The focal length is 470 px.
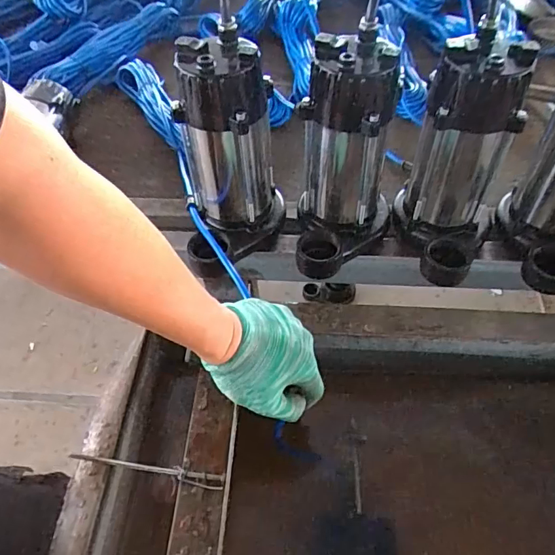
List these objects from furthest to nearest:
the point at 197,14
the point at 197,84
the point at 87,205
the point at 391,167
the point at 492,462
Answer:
the point at 197,14
the point at 391,167
the point at 492,462
the point at 197,84
the point at 87,205

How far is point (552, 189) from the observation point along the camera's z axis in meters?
0.55

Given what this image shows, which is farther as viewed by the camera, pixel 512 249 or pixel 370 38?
pixel 512 249

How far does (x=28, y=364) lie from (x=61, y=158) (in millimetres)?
1420

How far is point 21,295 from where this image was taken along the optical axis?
1.60 metres

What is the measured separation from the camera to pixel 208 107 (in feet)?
1.60

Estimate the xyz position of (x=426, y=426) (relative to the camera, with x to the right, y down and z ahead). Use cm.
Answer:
(18.6, 18.6, 58.2)

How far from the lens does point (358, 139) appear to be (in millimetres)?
490

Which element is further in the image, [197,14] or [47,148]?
[197,14]

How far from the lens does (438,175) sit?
0.54m

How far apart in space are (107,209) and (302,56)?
2.399 ft

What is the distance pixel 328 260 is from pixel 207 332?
0.22 m

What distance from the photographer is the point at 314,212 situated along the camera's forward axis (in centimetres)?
60.2

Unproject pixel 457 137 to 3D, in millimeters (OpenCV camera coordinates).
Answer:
(188, -147, 488)

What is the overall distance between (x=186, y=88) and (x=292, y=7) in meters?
0.52

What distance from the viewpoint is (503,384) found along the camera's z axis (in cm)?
57.8

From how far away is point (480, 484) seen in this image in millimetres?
541

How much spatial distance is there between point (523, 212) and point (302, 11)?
568mm

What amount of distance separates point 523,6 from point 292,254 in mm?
844

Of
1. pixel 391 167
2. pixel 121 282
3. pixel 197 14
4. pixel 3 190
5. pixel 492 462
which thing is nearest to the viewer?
pixel 3 190

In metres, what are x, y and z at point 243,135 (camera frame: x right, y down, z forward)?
(-0.036, -0.150, 0.492)

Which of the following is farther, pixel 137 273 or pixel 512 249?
pixel 512 249

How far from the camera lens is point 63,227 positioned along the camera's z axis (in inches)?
10.17
